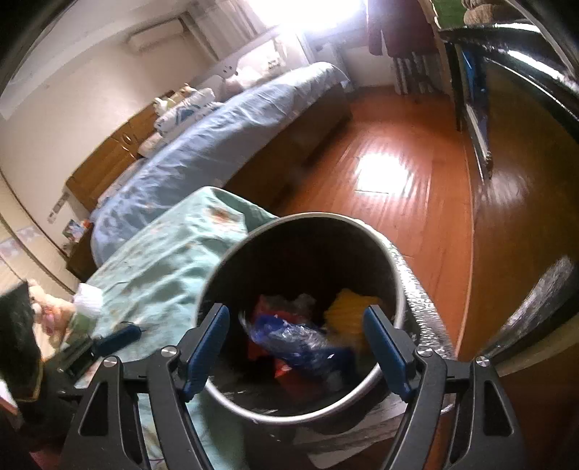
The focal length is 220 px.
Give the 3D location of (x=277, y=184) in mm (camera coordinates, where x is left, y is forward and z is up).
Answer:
(81, 1043, 305)

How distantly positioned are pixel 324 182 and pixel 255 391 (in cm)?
105.2

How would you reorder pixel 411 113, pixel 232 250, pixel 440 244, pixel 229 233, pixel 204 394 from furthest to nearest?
1. pixel 411 113
2. pixel 440 244
3. pixel 229 233
4. pixel 232 250
5. pixel 204 394

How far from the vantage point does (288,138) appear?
1.013m

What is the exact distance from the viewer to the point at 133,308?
0.795 ft

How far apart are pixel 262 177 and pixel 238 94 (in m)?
1.396

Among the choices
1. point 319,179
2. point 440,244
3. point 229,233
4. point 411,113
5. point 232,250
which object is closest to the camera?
point 232,250

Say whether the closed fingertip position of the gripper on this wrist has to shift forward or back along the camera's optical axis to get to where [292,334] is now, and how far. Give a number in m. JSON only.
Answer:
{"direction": "forward", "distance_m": 0.051}

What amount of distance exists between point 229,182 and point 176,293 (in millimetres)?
666

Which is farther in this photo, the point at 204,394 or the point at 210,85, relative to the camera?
the point at 210,85

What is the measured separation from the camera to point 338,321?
0.793 ft

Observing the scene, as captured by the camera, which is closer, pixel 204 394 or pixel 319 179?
pixel 204 394

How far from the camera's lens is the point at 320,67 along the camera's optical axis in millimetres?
1121

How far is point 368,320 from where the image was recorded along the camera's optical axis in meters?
0.107

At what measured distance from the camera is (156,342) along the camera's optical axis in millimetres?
188

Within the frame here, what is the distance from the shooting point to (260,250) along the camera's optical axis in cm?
26.0

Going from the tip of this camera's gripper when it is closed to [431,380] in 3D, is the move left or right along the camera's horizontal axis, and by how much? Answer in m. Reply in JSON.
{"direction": "right", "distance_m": 0.047}

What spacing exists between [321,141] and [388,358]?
1384 mm

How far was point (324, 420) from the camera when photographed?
0.421 feet

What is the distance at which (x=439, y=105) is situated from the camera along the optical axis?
1215 mm

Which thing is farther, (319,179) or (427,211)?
(319,179)

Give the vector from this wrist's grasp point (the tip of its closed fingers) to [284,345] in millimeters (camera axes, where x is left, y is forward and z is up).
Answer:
(9, 46, -45)

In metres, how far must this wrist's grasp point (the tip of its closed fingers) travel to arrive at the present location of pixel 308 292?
0.168

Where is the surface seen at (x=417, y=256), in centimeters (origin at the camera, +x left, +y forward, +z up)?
(-40.1, 64.6, -2.7)

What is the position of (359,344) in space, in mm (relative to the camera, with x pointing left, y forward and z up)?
(-66, 202, -96)

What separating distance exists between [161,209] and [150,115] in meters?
2.407
